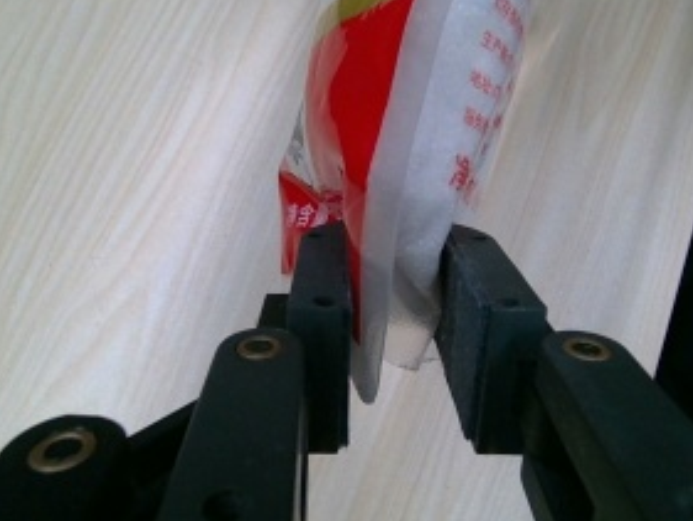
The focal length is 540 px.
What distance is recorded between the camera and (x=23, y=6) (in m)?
0.318

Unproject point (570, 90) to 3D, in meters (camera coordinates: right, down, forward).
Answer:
(0.120, -0.091, 0.284)

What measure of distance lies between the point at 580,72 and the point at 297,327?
26.8 centimetres

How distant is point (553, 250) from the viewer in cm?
26.1

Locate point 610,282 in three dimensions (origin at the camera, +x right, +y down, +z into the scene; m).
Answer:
(0.128, 0.011, 0.255)

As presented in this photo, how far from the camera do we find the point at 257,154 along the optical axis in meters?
0.283

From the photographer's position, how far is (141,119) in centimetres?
29.3

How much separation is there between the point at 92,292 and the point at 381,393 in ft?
0.495

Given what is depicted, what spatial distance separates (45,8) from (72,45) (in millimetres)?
33

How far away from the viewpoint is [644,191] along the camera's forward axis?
266mm

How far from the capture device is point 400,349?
0.364 feet

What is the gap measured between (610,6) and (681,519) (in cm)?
32.1

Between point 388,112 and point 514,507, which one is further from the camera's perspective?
point 514,507

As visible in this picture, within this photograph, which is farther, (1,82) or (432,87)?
(1,82)

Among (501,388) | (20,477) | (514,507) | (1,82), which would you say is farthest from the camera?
(1,82)

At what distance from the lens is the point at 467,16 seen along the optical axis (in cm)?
8.5

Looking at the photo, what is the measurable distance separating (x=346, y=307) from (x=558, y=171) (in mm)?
224

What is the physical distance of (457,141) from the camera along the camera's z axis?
0.300ft

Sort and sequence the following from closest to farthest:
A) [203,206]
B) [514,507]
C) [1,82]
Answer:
1. [514,507]
2. [203,206]
3. [1,82]

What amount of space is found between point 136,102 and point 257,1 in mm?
90

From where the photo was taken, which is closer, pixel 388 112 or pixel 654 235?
pixel 388 112

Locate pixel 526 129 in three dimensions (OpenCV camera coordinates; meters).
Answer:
(0.094, -0.068, 0.279)

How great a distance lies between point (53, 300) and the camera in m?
0.268
